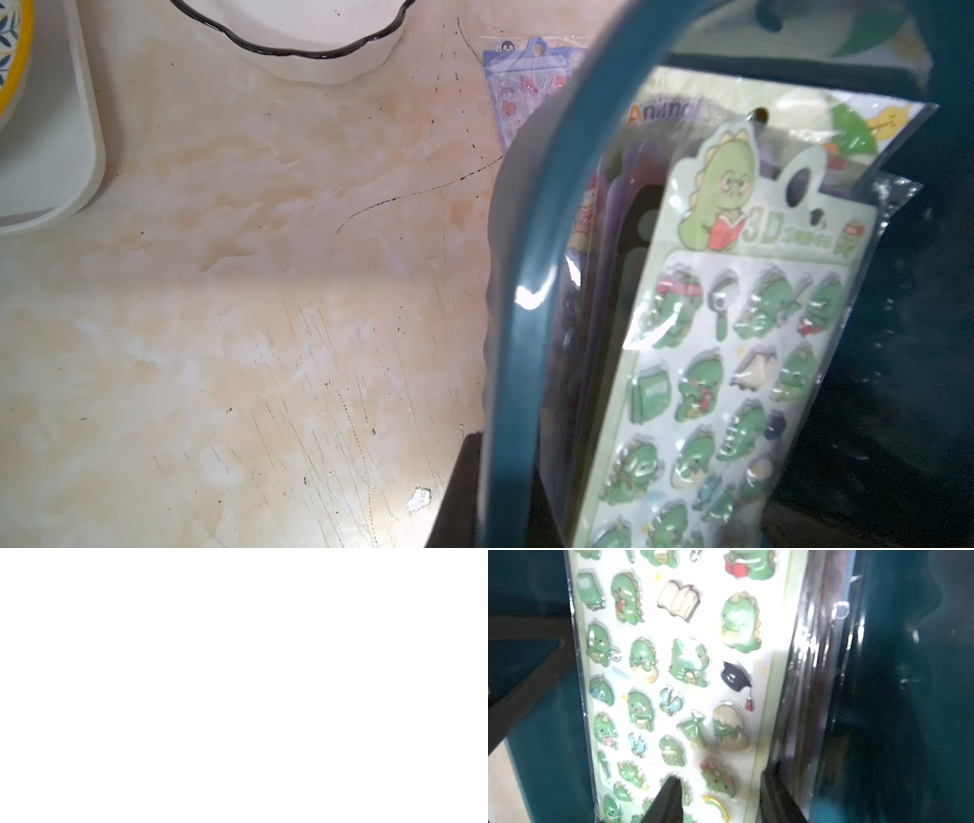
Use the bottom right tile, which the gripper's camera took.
Is the green dinosaur sheet seen at (675, 613) on the gripper's line, within 2 cm? Answer yes or no. -> No
What advance is still needed to bring the fingertips level with the green dinosaur sheet seen at (675, 613)? I need it in centimeters. A rough figure will do. Leave out the unit. -> 3
